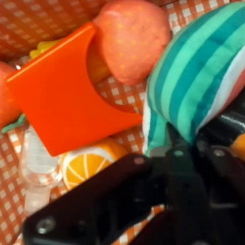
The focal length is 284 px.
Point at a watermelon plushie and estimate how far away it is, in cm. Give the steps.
Pixel: (205, 67)
Edge pixels: (164, 50), (232, 99)
Size in pixels = √((232 − 164)² + (99 − 50)²) = 84 px
Actual size ≈ 4.3 cm
Distance = focal length × actual size ÷ size in pixels = 284 × 4.3 ÷ 84 = 14.5 cm
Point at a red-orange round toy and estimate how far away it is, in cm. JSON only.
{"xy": [132, 39], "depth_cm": 18.6}
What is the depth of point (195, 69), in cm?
13.5
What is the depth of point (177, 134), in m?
0.150
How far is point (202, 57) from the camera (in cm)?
13.4
